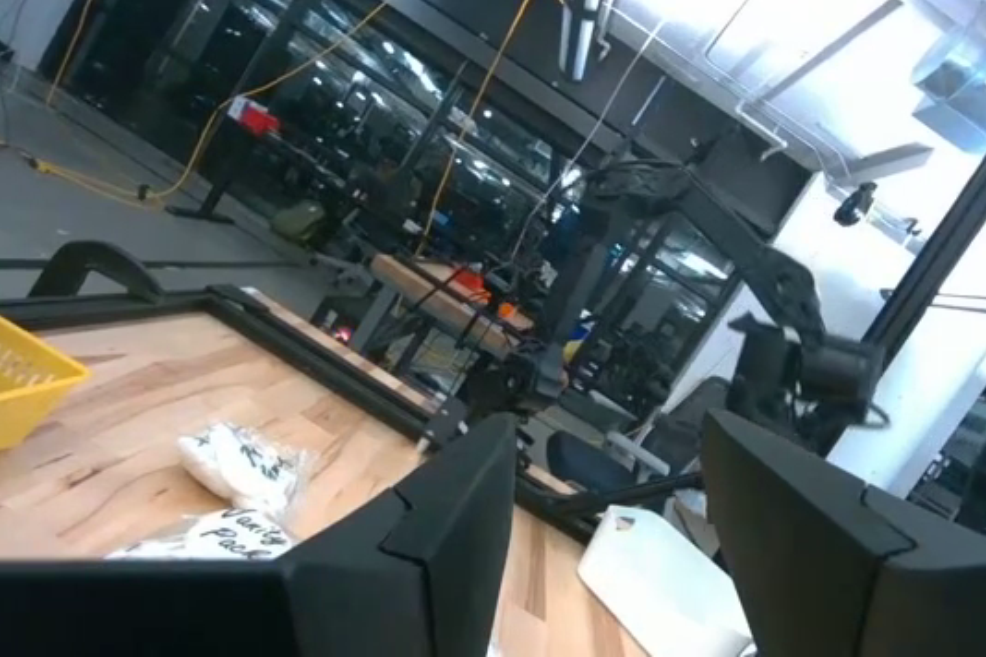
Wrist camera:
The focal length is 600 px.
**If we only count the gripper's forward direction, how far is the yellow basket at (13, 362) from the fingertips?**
Approx. 9.4 in

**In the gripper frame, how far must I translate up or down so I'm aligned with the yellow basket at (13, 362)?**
3.4 in down

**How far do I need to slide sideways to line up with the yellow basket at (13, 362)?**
13.7 in left

